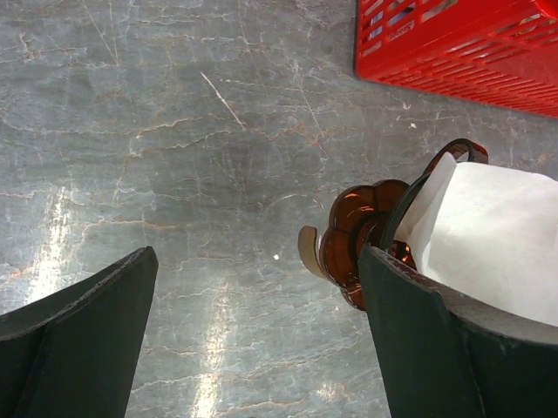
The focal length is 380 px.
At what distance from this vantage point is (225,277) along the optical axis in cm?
37.1

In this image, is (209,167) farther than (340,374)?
No

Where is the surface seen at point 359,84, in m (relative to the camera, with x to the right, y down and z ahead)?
(0.090, -0.141, 0.426)

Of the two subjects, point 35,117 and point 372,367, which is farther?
point 372,367

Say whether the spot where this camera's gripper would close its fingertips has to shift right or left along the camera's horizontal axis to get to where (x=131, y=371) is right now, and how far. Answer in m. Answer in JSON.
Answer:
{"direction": "left", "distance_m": 0.038}

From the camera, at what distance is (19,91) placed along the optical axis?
0.301m

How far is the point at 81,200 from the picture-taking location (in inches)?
12.61

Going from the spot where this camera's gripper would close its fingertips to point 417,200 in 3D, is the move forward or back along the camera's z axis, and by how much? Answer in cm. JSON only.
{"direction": "forward", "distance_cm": 3.9}

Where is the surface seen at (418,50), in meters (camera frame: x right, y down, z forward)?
(0.117, -0.134, 0.320)

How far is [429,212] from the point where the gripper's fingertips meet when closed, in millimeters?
84

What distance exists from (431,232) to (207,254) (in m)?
0.240

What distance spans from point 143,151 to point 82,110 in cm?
6.1

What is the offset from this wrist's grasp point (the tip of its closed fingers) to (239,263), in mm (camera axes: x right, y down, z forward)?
(-32, 36, 227)

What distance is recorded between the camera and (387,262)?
124 millimetres

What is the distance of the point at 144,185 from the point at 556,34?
1.103ft

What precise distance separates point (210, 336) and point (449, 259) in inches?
10.45

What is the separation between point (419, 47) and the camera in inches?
12.40

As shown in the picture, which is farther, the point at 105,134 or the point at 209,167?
the point at 209,167

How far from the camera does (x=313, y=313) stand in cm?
40.9

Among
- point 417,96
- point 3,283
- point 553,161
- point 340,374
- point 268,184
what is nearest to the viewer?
point 3,283

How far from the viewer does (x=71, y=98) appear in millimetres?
316

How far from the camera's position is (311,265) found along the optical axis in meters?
0.295

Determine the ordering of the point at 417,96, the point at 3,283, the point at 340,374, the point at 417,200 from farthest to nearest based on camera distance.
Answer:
the point at 417,96 → the point at 340,374 → the point at 3,283 → the point at 417,200

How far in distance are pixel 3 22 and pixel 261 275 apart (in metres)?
0.316

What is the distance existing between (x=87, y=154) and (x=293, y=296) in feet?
0.798

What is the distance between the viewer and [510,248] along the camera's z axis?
16.4 cm

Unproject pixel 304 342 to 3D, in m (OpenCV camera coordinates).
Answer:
(0.027, 0.144, 0.406)
